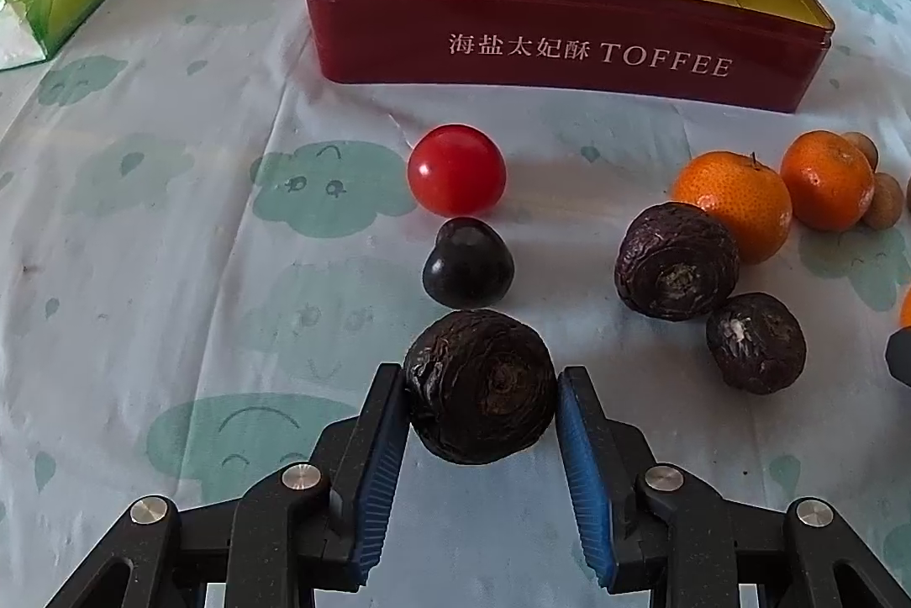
[request] In the picture, if the oval orange fruit at (736, 188) slid a little to the right, would the sideways gap between the oval orange fruit at (736, 188) and the red tomato at (456, 170) widen?
[reply] yes
[request] If the image were mirrored left-to-right, which side would the oval orange fruit at (736, 188) be on relative to the dark wrinkled fruit at (479, 374), right or left?
[reply] left
